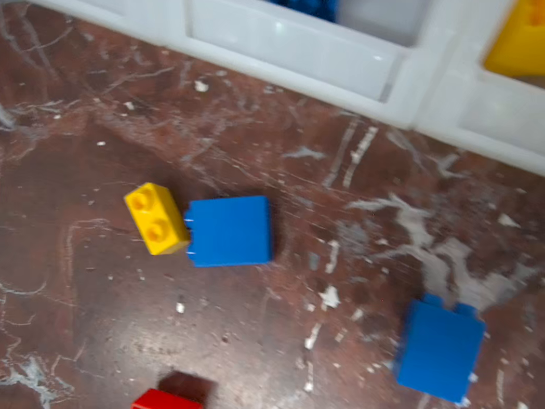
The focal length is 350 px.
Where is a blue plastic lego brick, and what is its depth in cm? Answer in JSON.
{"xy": [228, 225], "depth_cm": 17.5}
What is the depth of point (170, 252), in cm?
18.9
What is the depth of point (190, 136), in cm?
19.2
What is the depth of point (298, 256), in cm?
18.7
